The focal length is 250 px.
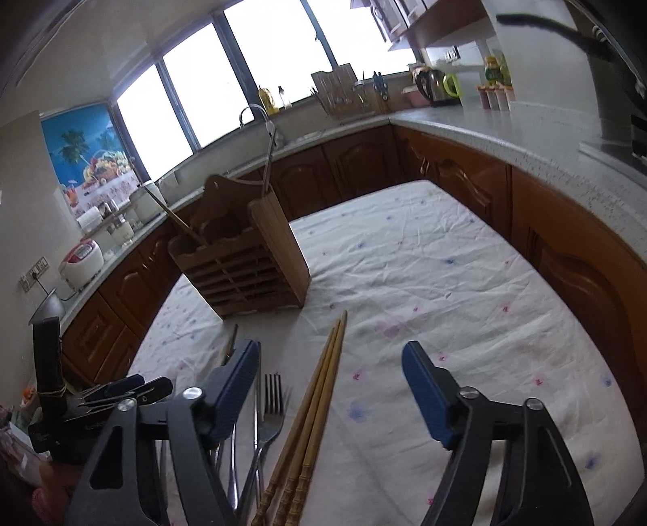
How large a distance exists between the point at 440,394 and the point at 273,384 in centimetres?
17.9

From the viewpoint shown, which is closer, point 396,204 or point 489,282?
point 489,282

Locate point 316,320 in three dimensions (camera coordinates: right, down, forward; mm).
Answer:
(-13, 48, 278)

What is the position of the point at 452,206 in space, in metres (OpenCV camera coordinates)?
(0.203, -0.117, 0.361)

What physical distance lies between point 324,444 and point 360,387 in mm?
58

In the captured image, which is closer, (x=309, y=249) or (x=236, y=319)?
(x=236, y=319)

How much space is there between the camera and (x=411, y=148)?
84.1 centimetres

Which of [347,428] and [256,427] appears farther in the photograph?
[256,427]

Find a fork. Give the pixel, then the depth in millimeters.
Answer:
(271, 409), 202 millimeters

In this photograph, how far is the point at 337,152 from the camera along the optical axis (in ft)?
3.688

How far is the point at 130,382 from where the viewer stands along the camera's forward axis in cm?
20.3

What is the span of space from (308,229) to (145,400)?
0.400m

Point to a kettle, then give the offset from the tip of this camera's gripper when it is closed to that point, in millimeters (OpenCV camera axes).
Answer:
[432, 87], offset (551, -1046, 816)

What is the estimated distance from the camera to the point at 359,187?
1.236 metres

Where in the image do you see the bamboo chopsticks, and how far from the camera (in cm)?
[319,404], 19.2 cm

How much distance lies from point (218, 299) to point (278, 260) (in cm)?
11.9

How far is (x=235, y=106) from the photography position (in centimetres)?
153.2

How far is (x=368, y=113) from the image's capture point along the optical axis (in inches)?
51.22

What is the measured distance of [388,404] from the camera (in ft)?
0.570

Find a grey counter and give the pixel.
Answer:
[525,134]

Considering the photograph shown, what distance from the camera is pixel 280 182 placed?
4.013 feet
